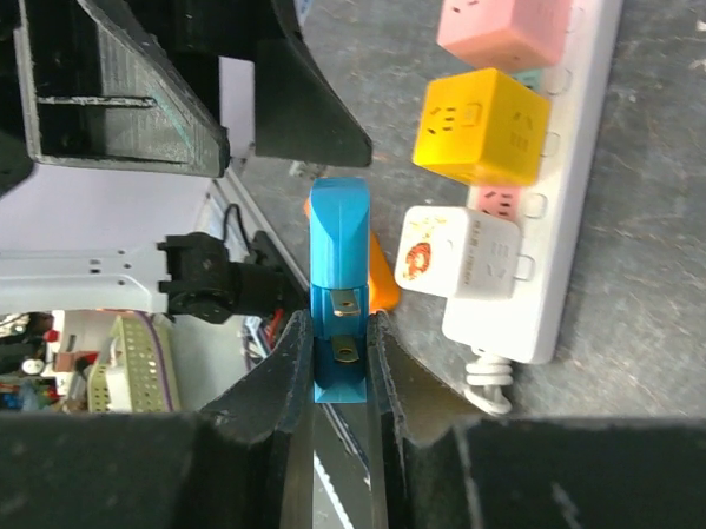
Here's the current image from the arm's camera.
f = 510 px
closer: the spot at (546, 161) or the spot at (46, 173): the spot at (546, 161)
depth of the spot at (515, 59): 342 millimeters
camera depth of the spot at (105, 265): 498 millimeters
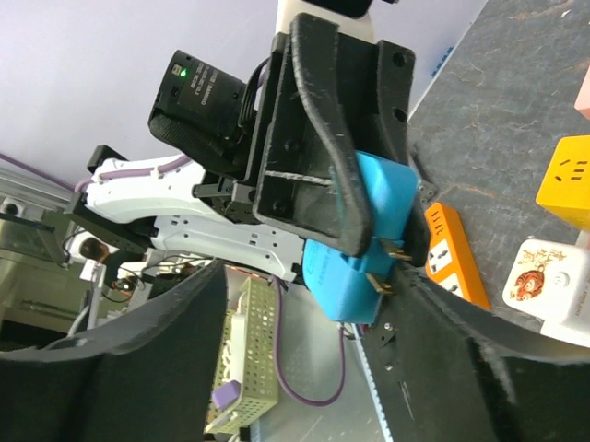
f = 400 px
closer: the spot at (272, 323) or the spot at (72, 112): the spot at (72, 112)
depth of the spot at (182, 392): 97 millimeters
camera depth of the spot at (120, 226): 489 millimeters
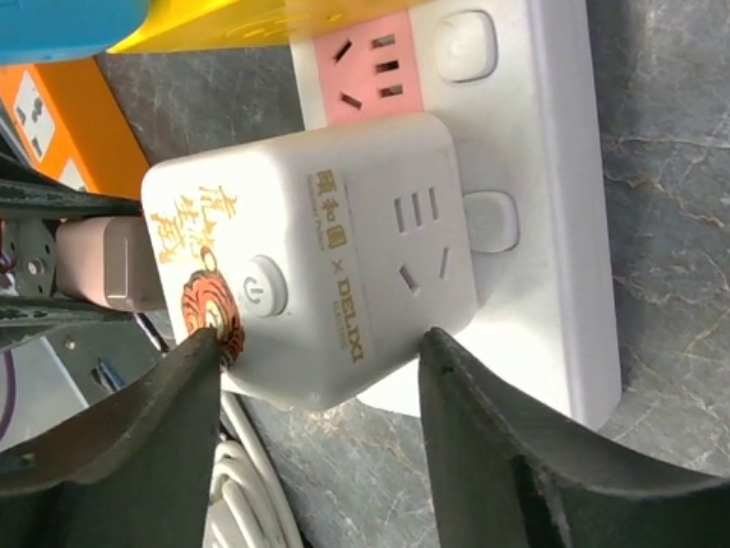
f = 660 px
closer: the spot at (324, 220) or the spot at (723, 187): the spot at (324, 220)
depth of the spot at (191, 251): 145 millimeters
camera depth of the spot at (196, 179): 137 millimeters
